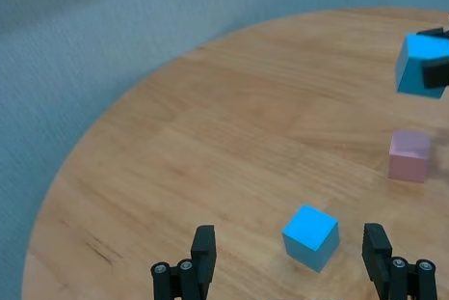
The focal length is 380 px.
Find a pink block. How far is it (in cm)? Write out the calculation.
Position in the image: (409, 148)
Edges: (406, 179), (412, 131)
Size in the image = sqrt((412 - 406)^2 + (179 - 131)^2) = 48 px
True size ≈ 4.1 cm
Depth = focal length * true size / size in the image = 380 * 4.1 / 48 = 32.5 cm
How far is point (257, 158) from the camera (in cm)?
37.4
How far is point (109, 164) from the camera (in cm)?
40.7
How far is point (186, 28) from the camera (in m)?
0.549
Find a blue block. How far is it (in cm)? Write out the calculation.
Position in the image: (311, 238)
Edges: (298, 259), (324, 213)
Size in the image = sqrt((324 - 298)^2 + (259 - 213)^2) = 53 px
True size ≈ 4.0 cm
Depth = focal length * true size / size in the image = 380 * 4.0 / 53 = 28.7 cm
